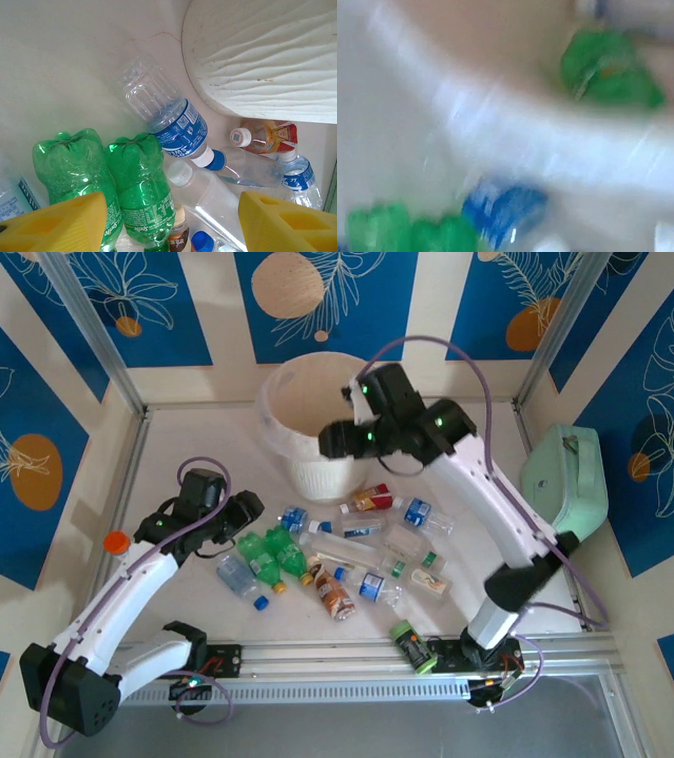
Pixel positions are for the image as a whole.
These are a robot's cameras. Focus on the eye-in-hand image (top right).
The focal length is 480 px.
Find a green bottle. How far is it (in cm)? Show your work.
Pixel: (607, 68)
Edge pixels: (559, 63), (649, 70)
Size in the image = sqrt((649 - 559)^2 + (70 - 63)^2) = 90 px
True size ≈ 6.9 cm
Distance from the camera = focal length * true size / size in the image = 480 * 6.9 / 90 = 36.8 cm
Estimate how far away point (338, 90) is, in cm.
55.7
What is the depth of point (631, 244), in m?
0.390
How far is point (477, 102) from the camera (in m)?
0.144
